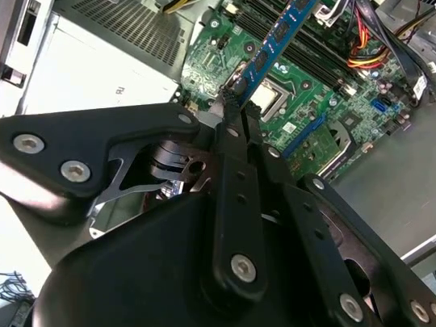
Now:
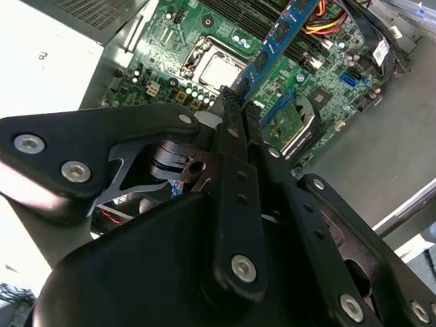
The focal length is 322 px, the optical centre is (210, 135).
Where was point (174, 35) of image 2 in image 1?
[216, 60]
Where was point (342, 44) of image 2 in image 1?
[376, 73]
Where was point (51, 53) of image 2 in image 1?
[128, 88]
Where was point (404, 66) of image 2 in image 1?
out of view
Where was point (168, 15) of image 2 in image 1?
[213, 42]
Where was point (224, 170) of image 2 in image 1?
on the gripper
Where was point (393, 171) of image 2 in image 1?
[424, 196]
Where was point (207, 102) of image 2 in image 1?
hidden
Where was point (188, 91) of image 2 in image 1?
hidden
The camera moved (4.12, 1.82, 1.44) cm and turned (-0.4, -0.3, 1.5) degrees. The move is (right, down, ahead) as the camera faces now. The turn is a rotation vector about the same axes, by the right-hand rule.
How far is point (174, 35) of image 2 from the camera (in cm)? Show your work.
In image 1: (216, 60)
Lens distortion: small
With the camera's turn undone = (216, 60) rotated by (0.4, 0.3, -1.5) degrees = (216, 57)
Parallax in x = 216 - 174 = 42 px
Pixels from centre = 216 - 210 = 6 px
Depth = (focal length × move right - pixels from centre × move ahead) / parallax = (322 × 4.12 - 6 × 1.44) / 42 = (1326.64 - 8.64) / 42 = 1318 / 42 = 31.4 cm
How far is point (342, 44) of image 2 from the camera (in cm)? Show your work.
In image 1: (376, 73)
Lens distortion: small
With the camera's turn undone = (376, 73) rotated by (0.4, 0.3, -1.5) degrees = (377, 66)
Parallax in x = 377 - 342 = 35 px
Pixels from centre = 377 - 210 = 167 px
Depth = (focal length × move right - pixels from centre × move ahead) / parallax = (322 × 4.12 - 167 × 1.44) / 35 = (1326.64 - 240.48) / 35 = 1086.16 / 35 = 31.0 cm
